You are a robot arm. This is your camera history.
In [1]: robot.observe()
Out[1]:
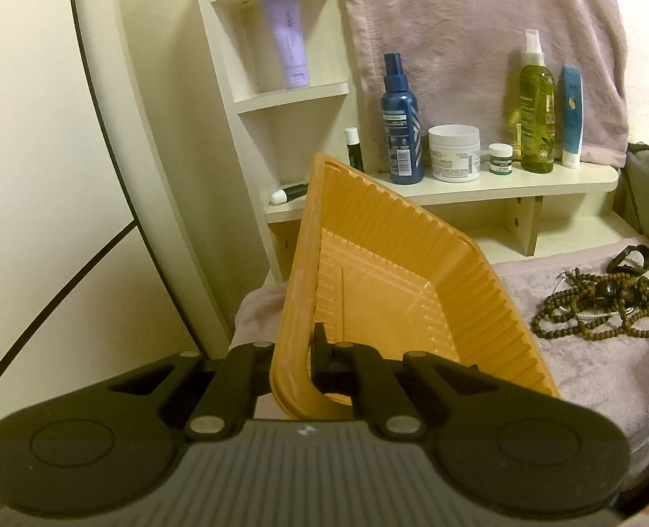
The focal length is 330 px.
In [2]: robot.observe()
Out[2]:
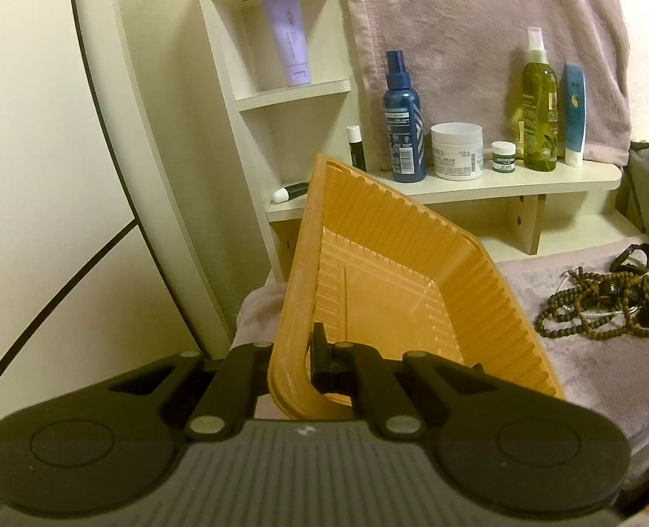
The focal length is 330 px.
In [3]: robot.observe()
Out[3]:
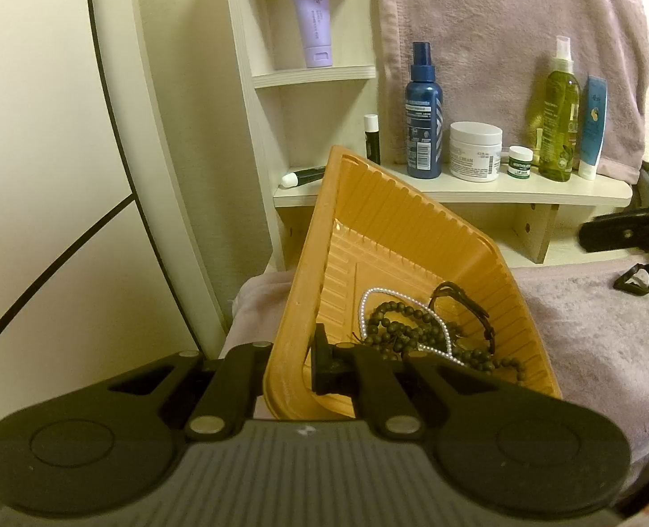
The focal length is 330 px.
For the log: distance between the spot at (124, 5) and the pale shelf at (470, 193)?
486 mm

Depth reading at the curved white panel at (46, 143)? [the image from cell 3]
241 mm

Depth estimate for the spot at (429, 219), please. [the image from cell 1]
342 mm

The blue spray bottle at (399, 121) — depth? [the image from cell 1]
338 mm

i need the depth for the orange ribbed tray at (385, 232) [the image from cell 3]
337 mm

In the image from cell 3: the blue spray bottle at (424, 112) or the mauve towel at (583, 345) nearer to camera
the mauve towel

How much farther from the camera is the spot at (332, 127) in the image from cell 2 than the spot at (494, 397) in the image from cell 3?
337 mm

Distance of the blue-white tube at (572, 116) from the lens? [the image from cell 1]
320 mm

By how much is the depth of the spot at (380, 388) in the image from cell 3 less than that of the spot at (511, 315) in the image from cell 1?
179 mm

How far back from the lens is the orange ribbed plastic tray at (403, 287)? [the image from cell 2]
347 mm

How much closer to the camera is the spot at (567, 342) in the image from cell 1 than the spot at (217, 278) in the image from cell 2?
295 mm

